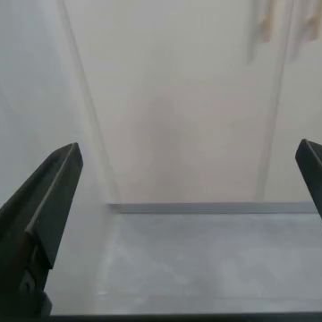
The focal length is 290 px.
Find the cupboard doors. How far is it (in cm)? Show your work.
Location: (179, 98)
Opposite edges: (92, 101), (275, 101)
Size in pixels = 275 - 92 = 183 px
Physical size ≈ 40.0 cm
Distance from the camera = focal length * physical size / size in pixels = 290 * 40.0 / 183 = 63.4 cm
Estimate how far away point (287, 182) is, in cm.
76.8
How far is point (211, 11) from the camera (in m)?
0.514
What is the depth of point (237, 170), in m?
0.749
